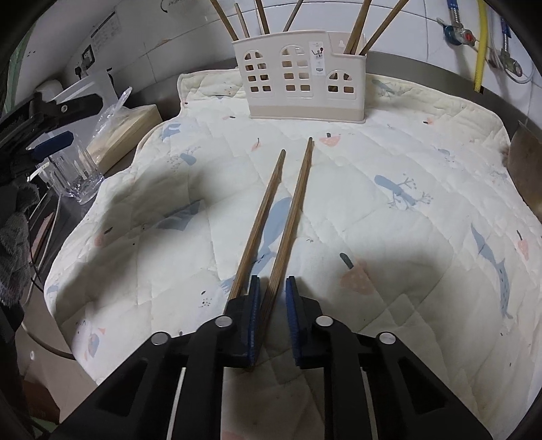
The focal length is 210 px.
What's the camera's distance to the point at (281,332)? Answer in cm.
10.9 centimeters, roughly.
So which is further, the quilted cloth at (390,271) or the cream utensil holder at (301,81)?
That's the cream utensil holder.
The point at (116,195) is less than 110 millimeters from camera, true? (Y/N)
N
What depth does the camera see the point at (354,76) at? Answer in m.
It's 0.206 meters away.
